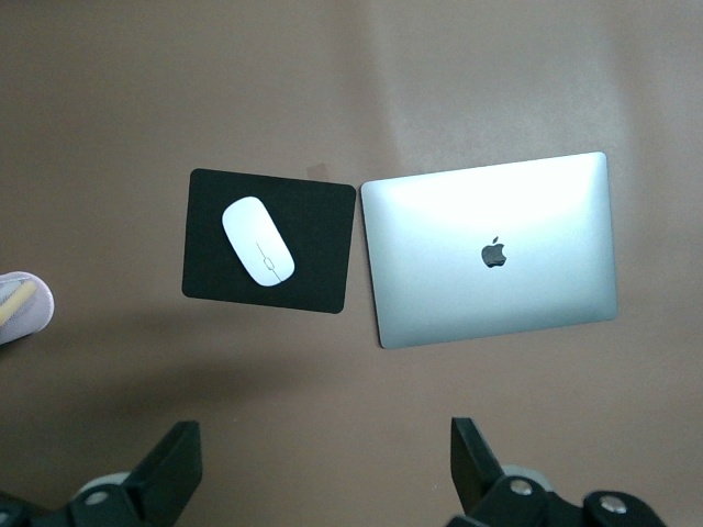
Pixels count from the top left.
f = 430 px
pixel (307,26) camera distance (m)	0.51
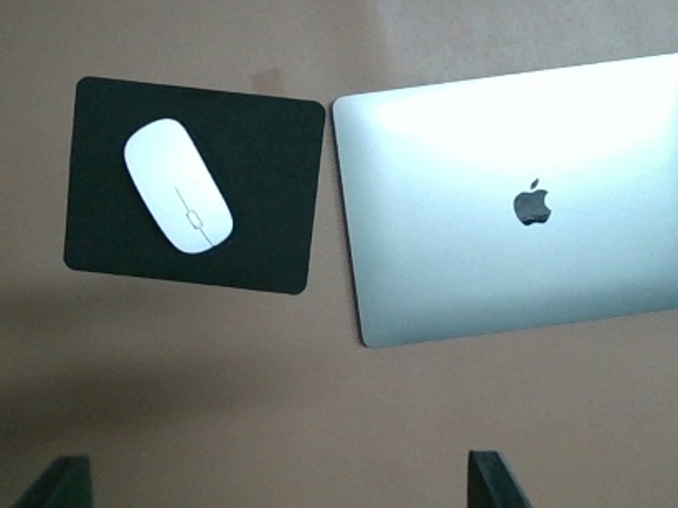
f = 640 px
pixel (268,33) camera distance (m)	0.51
